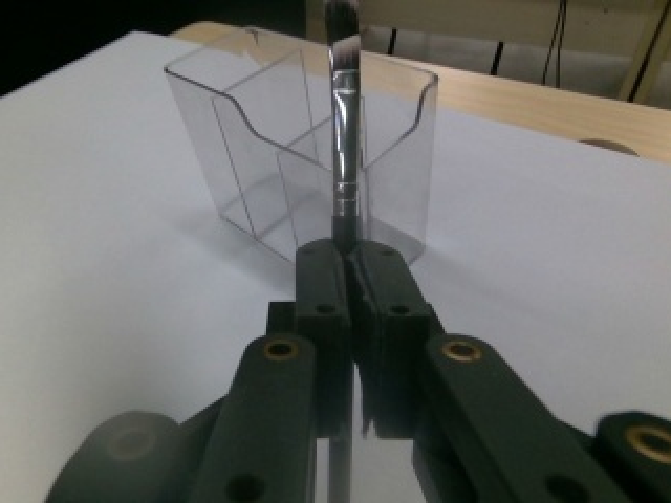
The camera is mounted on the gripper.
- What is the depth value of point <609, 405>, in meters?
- 0.190 meters, roughly.
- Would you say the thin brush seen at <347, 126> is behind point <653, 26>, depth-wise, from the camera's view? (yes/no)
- No
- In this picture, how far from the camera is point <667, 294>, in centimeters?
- Its depth is about 22.3 centimeters.
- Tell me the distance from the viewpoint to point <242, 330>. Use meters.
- 0.231 meters, roughly.
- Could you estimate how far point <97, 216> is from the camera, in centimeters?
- Looks like 30.7 centimeters.
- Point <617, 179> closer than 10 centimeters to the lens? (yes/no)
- No
